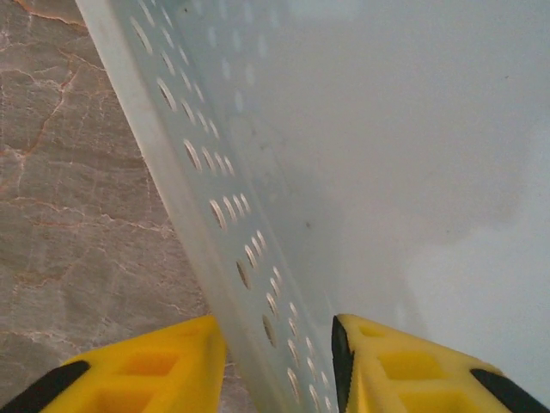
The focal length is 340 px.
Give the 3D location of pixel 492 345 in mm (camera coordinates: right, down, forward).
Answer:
(97, 60, 146)

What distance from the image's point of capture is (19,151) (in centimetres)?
14.9

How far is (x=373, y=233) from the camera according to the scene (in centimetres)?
14.4

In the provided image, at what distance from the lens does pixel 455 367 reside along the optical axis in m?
0.062

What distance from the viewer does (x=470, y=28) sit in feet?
0.455

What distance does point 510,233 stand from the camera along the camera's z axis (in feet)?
0.471

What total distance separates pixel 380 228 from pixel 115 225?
0.116m

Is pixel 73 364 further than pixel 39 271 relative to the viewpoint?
No

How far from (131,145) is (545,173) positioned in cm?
17.8

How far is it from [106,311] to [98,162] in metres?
0.067

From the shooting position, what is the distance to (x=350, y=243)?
14.4 cm

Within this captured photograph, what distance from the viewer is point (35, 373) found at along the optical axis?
0.153 m

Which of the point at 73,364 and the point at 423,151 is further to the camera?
the point at 423,151

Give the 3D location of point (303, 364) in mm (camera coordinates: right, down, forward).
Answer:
(9, 44, 94)

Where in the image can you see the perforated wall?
(215,198)

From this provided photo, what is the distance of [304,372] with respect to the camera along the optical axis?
9.1 cm

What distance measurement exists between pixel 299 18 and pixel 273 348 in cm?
13.1
